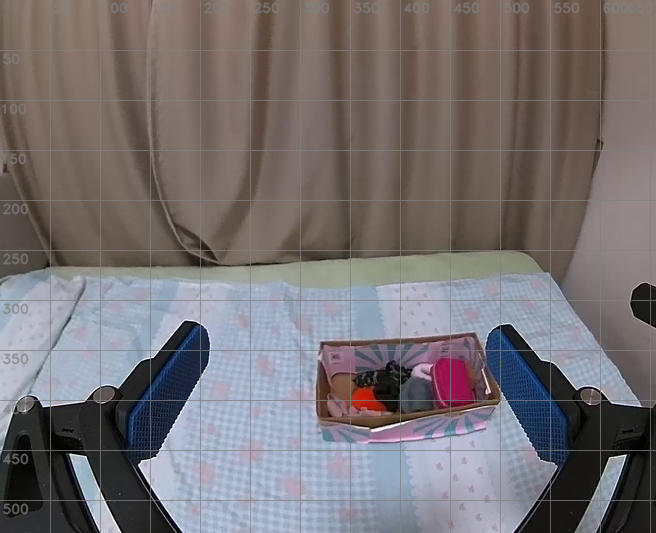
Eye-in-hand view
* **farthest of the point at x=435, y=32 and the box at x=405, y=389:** the point at x=435, y=32
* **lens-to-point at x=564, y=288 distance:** 99 centimeters
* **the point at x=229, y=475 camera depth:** 50 centimeters
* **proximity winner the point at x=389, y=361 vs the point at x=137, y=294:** the point at x=389, y=361
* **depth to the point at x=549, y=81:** 69 centimeters
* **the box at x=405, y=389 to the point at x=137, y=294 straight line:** 81 centimeters
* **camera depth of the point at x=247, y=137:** 79 centimeters
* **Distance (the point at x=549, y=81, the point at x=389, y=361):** 89 centimeters
